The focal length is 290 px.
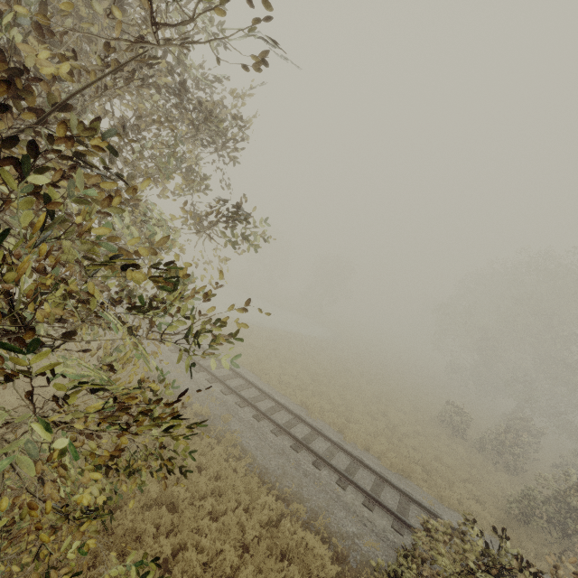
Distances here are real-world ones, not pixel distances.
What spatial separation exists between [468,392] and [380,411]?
2411cm

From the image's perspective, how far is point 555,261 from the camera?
25938mm

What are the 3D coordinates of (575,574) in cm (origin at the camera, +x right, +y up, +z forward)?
(558, -556, 562)

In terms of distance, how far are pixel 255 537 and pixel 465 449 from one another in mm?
16956

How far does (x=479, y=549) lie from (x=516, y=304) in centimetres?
2610

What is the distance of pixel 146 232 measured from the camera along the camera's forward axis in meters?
3.78

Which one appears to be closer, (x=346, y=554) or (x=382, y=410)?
(x=346, y=554)

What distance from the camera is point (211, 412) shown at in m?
11.5

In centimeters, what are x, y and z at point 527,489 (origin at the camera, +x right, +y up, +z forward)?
(1051, -884, 1272)

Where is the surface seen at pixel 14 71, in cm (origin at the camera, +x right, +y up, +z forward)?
(-161, 127, 169)

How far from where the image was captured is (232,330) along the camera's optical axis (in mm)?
23422

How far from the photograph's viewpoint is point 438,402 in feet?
85.9

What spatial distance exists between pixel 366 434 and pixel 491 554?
9967 millimetres

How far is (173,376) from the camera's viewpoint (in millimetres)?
13023

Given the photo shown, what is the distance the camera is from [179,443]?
3.51 meters

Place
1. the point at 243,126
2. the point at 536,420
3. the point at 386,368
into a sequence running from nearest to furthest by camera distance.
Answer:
the point at 243,126 → the point at 386,368 → the point at 536,420

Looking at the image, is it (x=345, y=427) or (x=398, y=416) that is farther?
(x=398, y=416)

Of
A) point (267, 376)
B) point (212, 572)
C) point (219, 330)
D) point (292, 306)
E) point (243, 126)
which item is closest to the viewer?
point (219, 330)

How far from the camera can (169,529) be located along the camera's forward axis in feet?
22.8

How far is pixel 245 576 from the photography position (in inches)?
260

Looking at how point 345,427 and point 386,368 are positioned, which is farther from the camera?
point 386,368

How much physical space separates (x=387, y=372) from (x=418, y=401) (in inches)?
267
